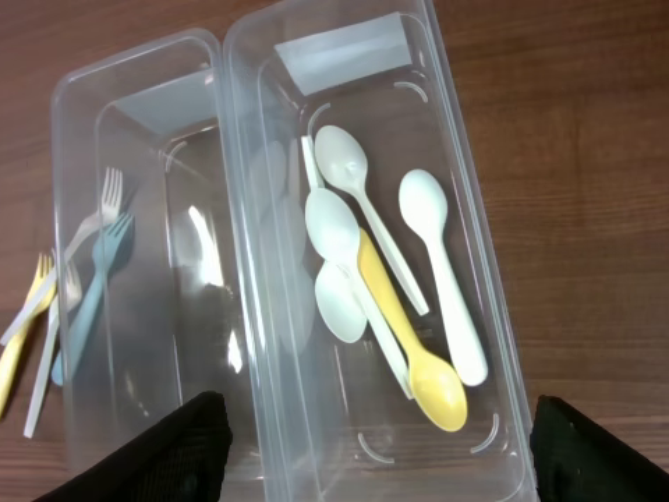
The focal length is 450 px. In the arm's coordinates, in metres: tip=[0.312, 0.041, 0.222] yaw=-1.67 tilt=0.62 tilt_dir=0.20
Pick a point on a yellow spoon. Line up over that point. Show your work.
Yellow spoon: pixel (434, 381)
Where the gripper would land: (446, 351)
Offset right in the image ≈ -0.008 m
Offset up in the image ≈ -0.019 m
Image right, in the arm's axes = (cos(yaw), sin(yaw)) = (cos(-1.67), sin(-1.67)) = (-0.099, -0.995)
Image up, in the arm's axes = (-sin(yaw), cos(yaw)) = (0.995, -0.099)
Move = offset right · image right + offset up · image up = -0.008 · (-0.099, -0.995) + (-0.019) · (0.995, -0.099) = (-0.018, 0.010) m
New position = tip + move = (0.312, 0.041) + (-0.018, 0.010) = (0.294, 0.051) m
Distance to move = √((-0.018)² + 0.010²) = 0.021 m
Lined up before the move (within 0.02 m)? 0.021 ≥ 0.02, so no
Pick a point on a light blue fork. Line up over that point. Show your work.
Light blue fork: pixel (114, 234)
Where the gripper would land: (446, 351)
Offset right in the image ≈ -0.291 m
Offset up in the image ≈ 0.094 m
Image right, in the arm's axes = (cos(yaw), sin(yaw)) = (cos(-1.67), sin(-1.67)) = (-0.099, -0.995)
Image up, in the arm's axes = (-sin(yaw), cos(yaw)) = (0.995, -0.099)
Move = offset right · image right + offset up · image up = -0.291 · (-0.099, -0.995) + 0.094 · (0.995, -0.099) = (0.122, 0.280) m
New position = tip + move = (0.312, 0.041) + (0.122, 0.280) = (0.434, 0.321) m
Distance to move = √(0.122² + 0.280²) = 0.305 m
Lined up before the move (within 0.02 m)? 0.305 ≥ 0.02, so no
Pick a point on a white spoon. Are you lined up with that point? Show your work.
White spoon: pixel (421, 197)
Where the gripper would land: (446, 351)
Offset right in the image ≈ -0.016 m
Offset up in the image ≈ 0.108 m
Image right, in the arm's axes = (cos(yaw), sin(yaw)) = (cos(-1.67), sin(-1.67)) = (-0.099, -0.995)
Image up, in the arm's axes = (-sin(yaw), cos(yaw)) = (0.995, -0.099)
Move = offset right · image right + offset up · image up = -0.016 · (-0.099, -0.995) + 0.108 · (0.995, -0.099) = (0.109, 0.005) m
New position = tip + move = (0.312, 0.041) + (0.109, 0.005) = (0.421, 0.046) m
Distance to move = √(0.109² + 0.005²) = 0.109 m
Lined up (within 0.02 m)? 0.109 ≥ 0.02, so no
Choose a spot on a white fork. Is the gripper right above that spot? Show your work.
White fork: pixel (71, 278)
Where the gripper would land: (446, 351)
Offset right in the image ≈ -0.332 m
Offset up in the image ≈ 0.055 m
Image right, in the arm's axes = (cos(yaw), sin(yaw)) = (cos(-1.67), sin(-1.67)) = (-0.099, -0.995)
Image up, in the arm's axes = (-sin(yaw), cos(yaw)) = (0.995, -0.099)
Move = offset right · image right + offset up · image up = -0.332 · (-0.099, -0.995) + 0.055 · (0.995, -0.099) = (0.088, 0.325) m
New position = tip + move = (0.312, 0.041) + (0.088, 0.325) = (0.400, 0.366) m
Distance to move = √(0.088² + 0.325²) = 0.337 m
Lined up (within 0.02 m)? 0.337 ≥ 0.02, so no
